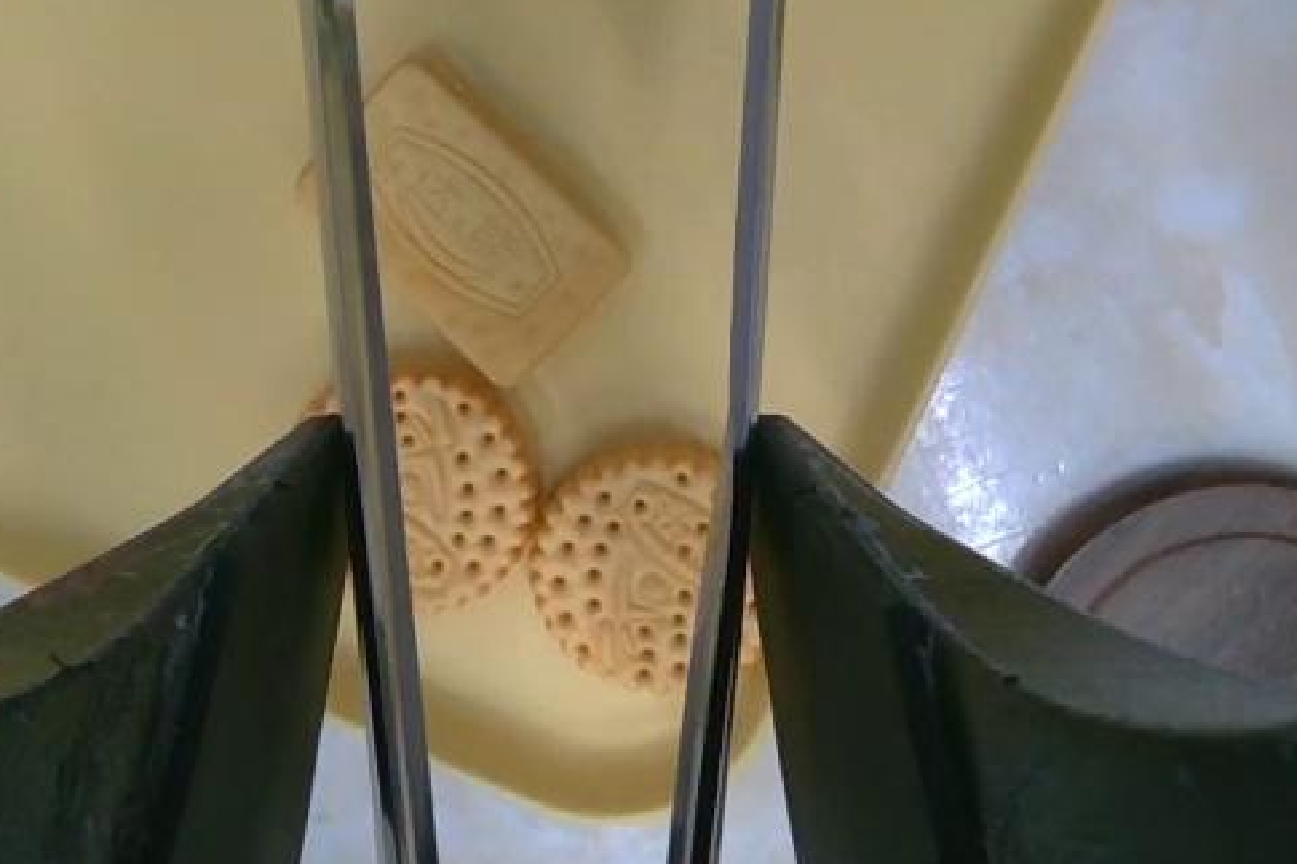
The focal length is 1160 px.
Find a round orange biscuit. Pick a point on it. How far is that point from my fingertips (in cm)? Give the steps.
Where the fingertips would meet: pixel (550, 440), depth ~ 14.9 cm
Round orange biscuit: pixel (632, 506), depth ~ 21.5 cm
Ahead = object depth - fingertip depth = 21.5 - 14.9 = 6.6 cm
Right of the fingertips ~ 1.3 cm
Down from the fingertips ~ 2.1 cm
Total distance = sqrt(ahead**2 + right**2 + down**2) = sqrt(6.6**2 + 1.3**2 + 2.1**2) = 7.0 cm
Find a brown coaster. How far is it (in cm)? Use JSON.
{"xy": [1252, 568], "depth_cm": 21.7}
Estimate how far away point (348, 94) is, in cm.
21.8
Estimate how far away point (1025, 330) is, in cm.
22.0
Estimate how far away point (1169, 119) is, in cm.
21.4
